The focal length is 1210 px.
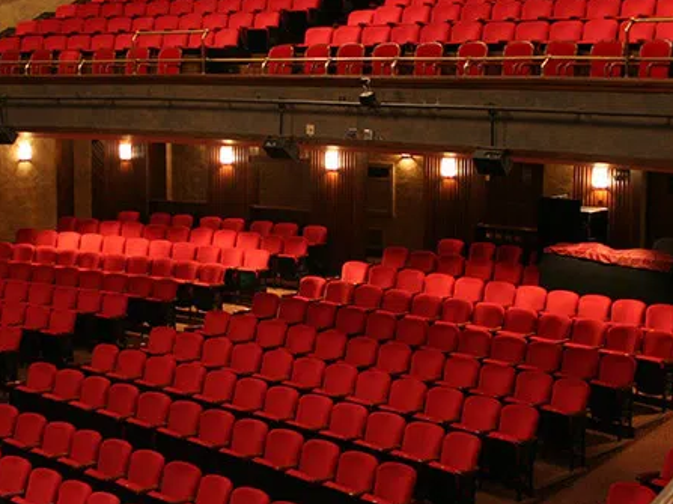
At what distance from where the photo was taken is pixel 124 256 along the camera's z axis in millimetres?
13525

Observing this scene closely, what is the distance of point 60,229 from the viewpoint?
604 inches

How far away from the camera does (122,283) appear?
12.0 m

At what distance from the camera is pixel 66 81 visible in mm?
13052

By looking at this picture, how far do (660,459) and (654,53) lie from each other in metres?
3.07

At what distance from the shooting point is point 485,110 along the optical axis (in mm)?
9859

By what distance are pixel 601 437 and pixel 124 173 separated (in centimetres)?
919

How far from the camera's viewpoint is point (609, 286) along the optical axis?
10761 mm

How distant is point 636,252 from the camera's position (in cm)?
1091

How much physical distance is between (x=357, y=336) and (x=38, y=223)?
7.25 meters

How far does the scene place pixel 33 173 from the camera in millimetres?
15617

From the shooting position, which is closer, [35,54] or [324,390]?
[324,390]

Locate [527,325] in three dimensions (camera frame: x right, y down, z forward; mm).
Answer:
(1572, 607, 10066)

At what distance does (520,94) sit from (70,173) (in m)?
8.39

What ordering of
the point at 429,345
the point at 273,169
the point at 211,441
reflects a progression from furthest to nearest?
the point at 273,169 → the point at 429,345 → the point at 211,441

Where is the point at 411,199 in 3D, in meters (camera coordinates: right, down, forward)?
(0.90, -0.63, 14.62)

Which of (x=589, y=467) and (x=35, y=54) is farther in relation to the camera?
(x=35, y=54)

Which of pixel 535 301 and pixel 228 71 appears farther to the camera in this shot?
pixel 228 71

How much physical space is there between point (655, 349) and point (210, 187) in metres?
8.09

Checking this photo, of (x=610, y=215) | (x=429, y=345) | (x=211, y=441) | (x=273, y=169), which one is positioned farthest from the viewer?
(x=273, y=169)

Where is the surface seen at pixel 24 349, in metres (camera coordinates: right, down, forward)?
(-2.83, 0.89, 10.95)

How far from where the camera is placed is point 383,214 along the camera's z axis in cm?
1481

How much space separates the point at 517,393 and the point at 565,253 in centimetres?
298
